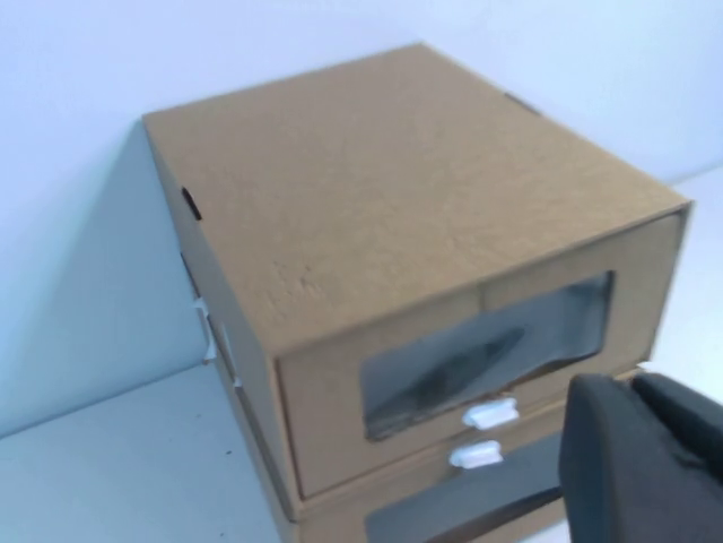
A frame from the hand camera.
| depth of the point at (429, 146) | 440 millimeters |
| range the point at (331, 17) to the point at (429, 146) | 147 millimeters |
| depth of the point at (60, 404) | 592 millimeters |
